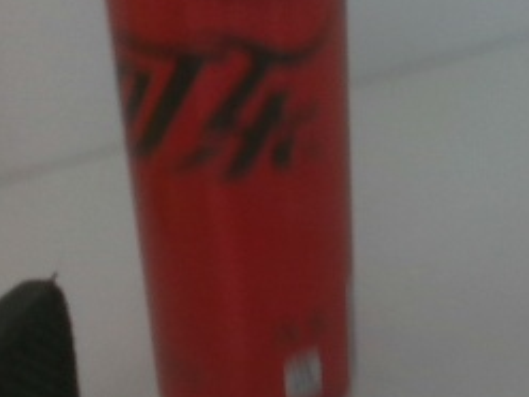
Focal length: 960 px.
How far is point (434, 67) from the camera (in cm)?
48.8
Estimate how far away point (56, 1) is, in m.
0.371
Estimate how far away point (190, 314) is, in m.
0.242
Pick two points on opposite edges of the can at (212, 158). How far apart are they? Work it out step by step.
True size ≈ 5.3 cm
Edges: (132, 168), (346, 144)
Apparent size = √((346 − 132)² + (168 − 144)²) = 215 px
